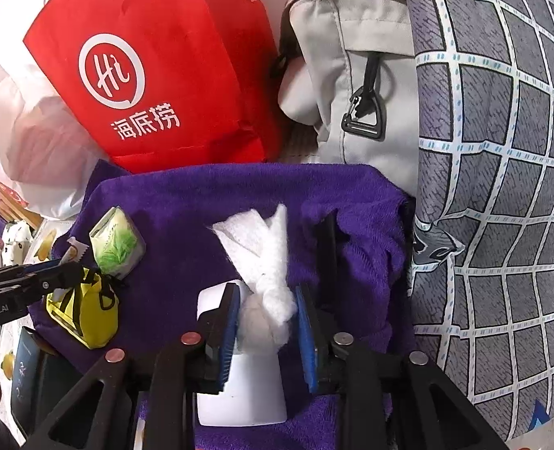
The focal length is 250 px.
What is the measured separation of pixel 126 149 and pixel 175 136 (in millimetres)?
90

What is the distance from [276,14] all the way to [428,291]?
28.2 centimetres

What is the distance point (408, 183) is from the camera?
0.168 m

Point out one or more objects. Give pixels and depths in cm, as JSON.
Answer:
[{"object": "knotted white cloth", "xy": [266, 276], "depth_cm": 12.3}, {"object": "white foam block", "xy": [241, 390], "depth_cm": 9.0}]

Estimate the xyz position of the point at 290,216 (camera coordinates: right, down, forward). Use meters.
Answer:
(0.011, -0.007, 0.202)

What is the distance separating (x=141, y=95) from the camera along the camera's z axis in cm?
17.8

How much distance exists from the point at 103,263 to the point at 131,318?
65 millimetres

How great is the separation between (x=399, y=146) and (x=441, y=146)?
0.217ft

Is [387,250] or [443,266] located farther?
[387,250]

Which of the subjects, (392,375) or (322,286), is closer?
(392,375)

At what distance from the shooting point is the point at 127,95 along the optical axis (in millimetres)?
180

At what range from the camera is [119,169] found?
0.286 m

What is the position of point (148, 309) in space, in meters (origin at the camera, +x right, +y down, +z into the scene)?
(-0.113, 0.074, 0.191)

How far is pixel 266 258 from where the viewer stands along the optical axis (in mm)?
130

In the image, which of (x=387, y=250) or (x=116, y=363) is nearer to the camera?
(x=116, y=363)

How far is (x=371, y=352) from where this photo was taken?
67 mm

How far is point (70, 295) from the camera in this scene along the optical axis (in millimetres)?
194

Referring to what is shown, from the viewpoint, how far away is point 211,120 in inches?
7.75
